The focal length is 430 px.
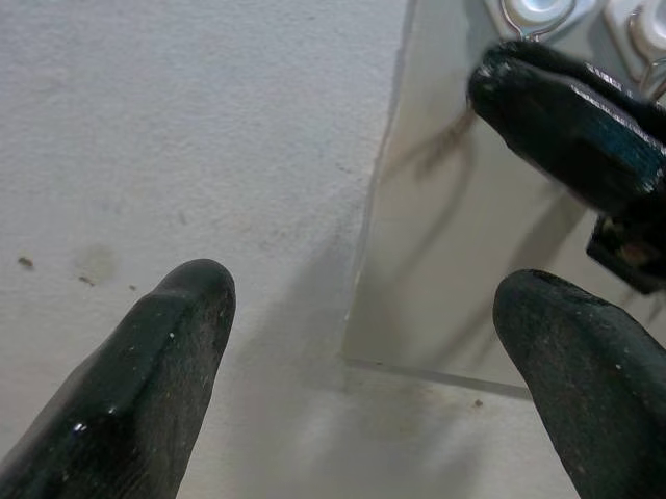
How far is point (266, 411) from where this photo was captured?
253 mm

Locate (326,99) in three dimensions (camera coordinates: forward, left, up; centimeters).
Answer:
(19.4, 0.7, 6.9)

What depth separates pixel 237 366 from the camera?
243 millimetres

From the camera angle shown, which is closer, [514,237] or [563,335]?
[563,335]

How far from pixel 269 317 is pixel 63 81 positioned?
0.495 feet

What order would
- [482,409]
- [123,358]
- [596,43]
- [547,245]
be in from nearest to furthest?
[123,358] < [596,43] < [547,245] < [482,409]

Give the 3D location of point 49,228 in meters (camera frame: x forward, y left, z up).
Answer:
(0.218, 0.152, 0.011)

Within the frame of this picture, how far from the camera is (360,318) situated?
0.755ft

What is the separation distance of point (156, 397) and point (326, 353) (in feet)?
0.602

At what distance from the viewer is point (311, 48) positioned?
187 mm

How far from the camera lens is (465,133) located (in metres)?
0.195

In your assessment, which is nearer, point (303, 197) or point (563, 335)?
point (563, 335)

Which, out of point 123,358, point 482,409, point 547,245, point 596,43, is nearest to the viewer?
point 123,358

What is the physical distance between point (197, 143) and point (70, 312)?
0.403 feet

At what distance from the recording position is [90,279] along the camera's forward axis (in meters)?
0.227

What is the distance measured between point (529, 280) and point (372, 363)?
0.160 meters

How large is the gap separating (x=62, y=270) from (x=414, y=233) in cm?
18.8

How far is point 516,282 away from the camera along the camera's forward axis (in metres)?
0.095

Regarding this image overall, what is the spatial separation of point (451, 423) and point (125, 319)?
22.8cm

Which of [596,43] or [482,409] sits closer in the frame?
[596,43]

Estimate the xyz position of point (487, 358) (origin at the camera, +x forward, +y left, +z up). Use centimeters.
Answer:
(23.6, -8.2, -6.0)

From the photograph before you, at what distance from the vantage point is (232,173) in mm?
207

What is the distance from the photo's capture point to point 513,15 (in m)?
0.178
